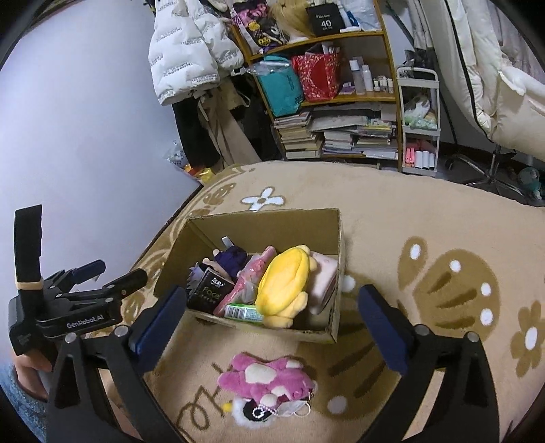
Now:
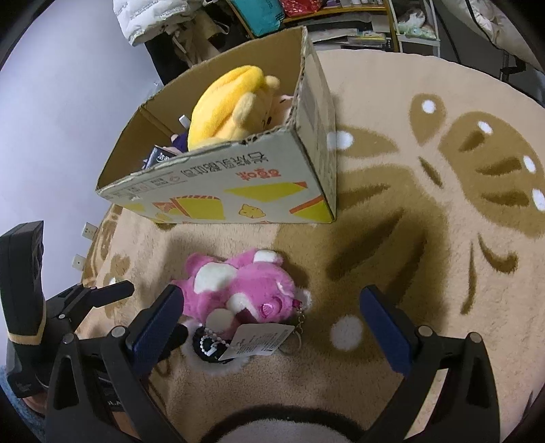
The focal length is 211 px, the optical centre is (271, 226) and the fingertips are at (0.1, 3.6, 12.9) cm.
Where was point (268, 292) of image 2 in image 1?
[298, 386]
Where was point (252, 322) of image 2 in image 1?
[287, 401]
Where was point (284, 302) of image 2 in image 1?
[305, 390]
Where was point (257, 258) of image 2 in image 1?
[288, 365]
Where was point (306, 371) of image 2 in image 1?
[312, 425]
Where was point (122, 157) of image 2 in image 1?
[173, 264]
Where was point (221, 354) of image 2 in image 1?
[266, 417]
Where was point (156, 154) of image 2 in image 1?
[210, 278]
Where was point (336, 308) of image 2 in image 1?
[332, 391]
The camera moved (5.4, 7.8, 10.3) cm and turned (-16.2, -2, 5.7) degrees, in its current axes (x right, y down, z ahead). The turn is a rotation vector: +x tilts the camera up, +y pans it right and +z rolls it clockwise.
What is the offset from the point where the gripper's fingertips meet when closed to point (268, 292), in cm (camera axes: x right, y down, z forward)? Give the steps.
In image 1: (298, 386)
Lens distortion: too large to triangulate
Depth by eye ≈ 12.8 cm
Right of the camera ≈ -0.2 cm
Down from the camera ≈ 4.2 cm
From the fingertips = (right, down, depth) − fingertips = (-0.2, 4.2, 12.8) − (0.1, 3.6, 12.9) = (-0.3, 0.6, -0.1) cm
Between the fingers? yes
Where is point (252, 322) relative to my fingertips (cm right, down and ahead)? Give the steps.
In image 1: (287, 401)
Lens distortion: too large to triangulate
Depth by eye ≈ 12.6 cm
Right of the camera ≈ -1.2 cm
Down from the camera ≈ 6.2 cm
From the fingertips = (right, down, depth) − fingertips = (-1.2, 6.2, 12.6) − (0.1, 3.6, 12.9) = (-1.3, 2.6, -0.3) cm
Between the fingers? no
